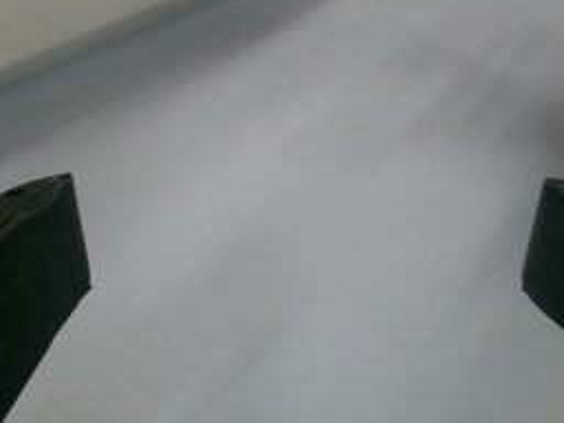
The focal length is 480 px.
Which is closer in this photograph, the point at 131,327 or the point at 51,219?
the point at 51,219

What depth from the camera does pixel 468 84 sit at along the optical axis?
338 millimetres

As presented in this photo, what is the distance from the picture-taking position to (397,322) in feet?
0.709

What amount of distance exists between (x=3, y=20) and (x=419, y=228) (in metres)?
0.251

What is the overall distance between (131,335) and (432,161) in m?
0.194

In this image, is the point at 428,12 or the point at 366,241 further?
the point at 428,12

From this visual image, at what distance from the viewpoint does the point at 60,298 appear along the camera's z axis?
83mm

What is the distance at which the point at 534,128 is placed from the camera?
1.067 feet

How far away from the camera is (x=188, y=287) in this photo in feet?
0.668

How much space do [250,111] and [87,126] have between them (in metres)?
0.089

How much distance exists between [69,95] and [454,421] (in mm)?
242

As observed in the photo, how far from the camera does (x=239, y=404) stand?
180 millimetres

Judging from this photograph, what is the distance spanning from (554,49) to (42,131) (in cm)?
39.1

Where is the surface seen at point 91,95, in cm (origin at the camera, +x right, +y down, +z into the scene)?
(-10.3, -6.3, 25.6)

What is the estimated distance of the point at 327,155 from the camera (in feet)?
0.879

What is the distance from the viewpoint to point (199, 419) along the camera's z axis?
0.571 ft

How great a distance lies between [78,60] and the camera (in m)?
0.269

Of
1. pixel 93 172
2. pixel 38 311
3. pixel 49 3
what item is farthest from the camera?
pixel 49 3

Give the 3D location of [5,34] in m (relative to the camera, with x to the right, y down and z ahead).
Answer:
(-0.148, -0.095, 0.250)

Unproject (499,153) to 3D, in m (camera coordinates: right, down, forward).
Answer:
(0.136, -0.037, 0.301)

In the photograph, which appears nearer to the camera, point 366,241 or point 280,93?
point 366,241

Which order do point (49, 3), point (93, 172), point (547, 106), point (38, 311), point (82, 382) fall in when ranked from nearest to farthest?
point (38, 311)
point (82, 382)
point (93, 172)
point (49, 3)
point (547, 106)

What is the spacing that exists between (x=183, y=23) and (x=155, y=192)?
0.141 m
